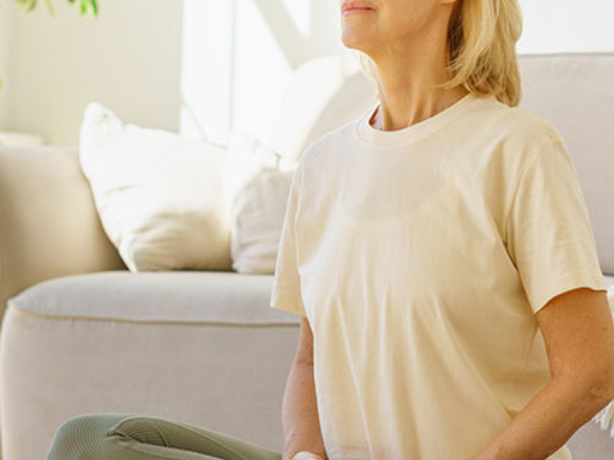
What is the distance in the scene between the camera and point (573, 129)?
9.30 feet

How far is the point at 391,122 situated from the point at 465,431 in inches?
14.7

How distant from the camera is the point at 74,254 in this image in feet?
9.46

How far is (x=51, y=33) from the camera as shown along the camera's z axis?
13.7ft

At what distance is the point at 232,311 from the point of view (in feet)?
8.12

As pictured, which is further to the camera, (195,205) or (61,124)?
(61,124)

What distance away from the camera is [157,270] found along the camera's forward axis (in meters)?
2.90

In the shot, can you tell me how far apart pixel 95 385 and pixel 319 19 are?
1.45 metres

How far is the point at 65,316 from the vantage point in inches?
104

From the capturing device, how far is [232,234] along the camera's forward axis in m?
2.93

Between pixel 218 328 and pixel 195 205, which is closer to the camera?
pixel 218 328

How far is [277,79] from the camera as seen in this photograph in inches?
148

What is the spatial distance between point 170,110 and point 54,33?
19.6 inches

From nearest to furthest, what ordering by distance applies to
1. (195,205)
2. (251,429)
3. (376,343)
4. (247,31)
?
1. (376,343)
2. (251,429)
3. (195,205)
4. (247,31)

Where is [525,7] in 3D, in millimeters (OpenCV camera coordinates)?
(542, -552, 3390)

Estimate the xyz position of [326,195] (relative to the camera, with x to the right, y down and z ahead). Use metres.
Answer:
(0.02, -0.04, 1.62)

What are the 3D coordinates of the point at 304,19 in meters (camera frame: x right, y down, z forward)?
(-0.01, -0.57, 3.73)

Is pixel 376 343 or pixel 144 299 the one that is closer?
pixel 376 343

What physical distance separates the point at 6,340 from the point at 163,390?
0.36m

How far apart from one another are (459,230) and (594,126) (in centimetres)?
142

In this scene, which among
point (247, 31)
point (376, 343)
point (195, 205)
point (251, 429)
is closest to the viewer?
point (376, 343)

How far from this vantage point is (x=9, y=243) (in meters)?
2.74

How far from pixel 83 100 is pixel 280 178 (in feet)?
4.39
